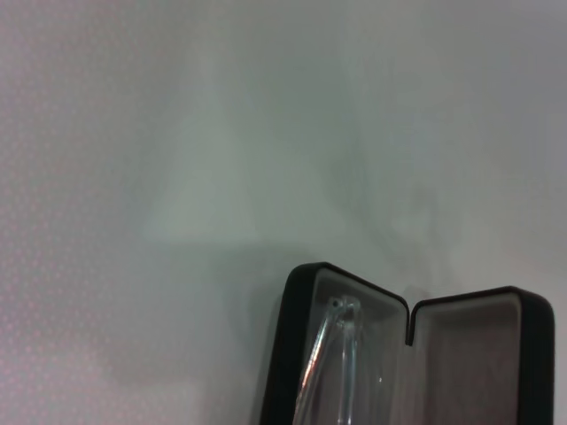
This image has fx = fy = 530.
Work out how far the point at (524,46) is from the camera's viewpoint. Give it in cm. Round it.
34 cm
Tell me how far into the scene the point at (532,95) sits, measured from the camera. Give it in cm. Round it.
33 cm
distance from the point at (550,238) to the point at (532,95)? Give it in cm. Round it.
9 cm
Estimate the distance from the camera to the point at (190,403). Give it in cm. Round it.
17 cm
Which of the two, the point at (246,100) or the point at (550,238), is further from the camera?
the point at (550,238)
